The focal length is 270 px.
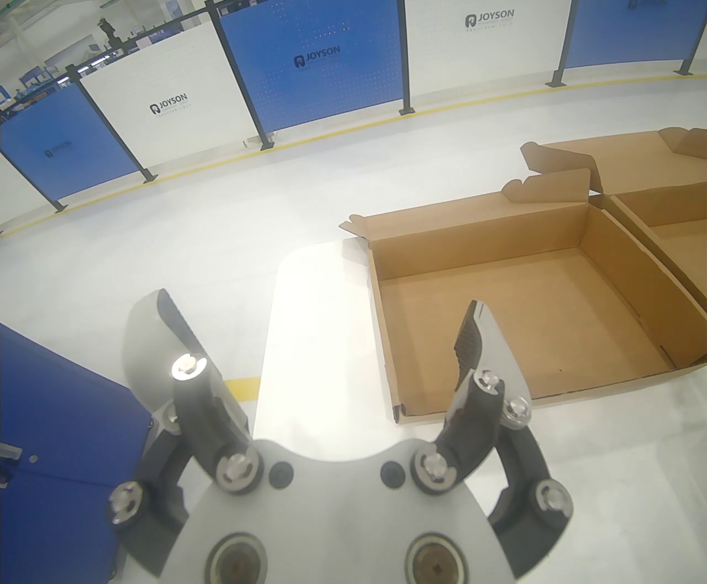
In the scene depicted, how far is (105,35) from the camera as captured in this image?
87.04 inches

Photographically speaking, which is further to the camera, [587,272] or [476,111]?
[476,111]

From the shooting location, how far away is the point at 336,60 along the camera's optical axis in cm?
226.6

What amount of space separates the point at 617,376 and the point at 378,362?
0.259 metres

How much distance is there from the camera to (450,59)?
228.0 centimetres

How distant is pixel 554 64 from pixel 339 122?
2.138 meters

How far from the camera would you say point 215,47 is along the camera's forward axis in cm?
213.3

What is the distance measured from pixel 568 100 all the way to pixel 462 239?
10.149ft

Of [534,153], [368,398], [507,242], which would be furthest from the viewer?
[534,153]

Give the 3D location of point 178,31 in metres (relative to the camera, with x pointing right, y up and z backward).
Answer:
(-1.415, 2.242, -2.057)

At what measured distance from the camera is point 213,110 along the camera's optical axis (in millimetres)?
2540

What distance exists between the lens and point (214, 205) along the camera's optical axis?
7.307ft

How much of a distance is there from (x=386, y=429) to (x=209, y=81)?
10.558ft

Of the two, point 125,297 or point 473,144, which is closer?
point 125,297

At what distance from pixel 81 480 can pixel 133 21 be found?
3594mm

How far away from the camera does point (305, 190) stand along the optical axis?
2083mm

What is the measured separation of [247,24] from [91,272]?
237.4 centimetres

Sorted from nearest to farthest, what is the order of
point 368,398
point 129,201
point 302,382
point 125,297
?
point 368,398 → point 302,382 → point 125,297 → point 129,201

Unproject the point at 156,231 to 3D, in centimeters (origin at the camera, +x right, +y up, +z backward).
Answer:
(-156.5, 50.8, -215.5)

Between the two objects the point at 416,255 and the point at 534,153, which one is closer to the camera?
the point at 416,255

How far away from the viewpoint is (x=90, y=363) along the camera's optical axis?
1393 millimetres

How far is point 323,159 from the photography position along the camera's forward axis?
2359 mm

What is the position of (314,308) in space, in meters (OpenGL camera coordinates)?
(-0.043, -0.025, -0.406)
